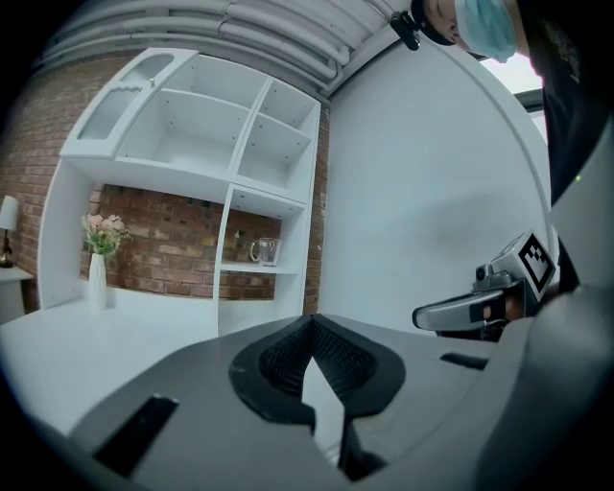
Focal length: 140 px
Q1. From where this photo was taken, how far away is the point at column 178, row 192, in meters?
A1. The depth is 0.456 m.

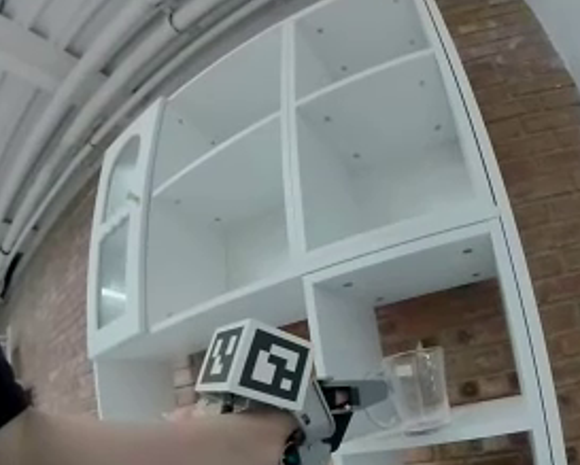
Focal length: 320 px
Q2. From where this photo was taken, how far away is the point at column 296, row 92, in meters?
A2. The depth is 0.663 m.

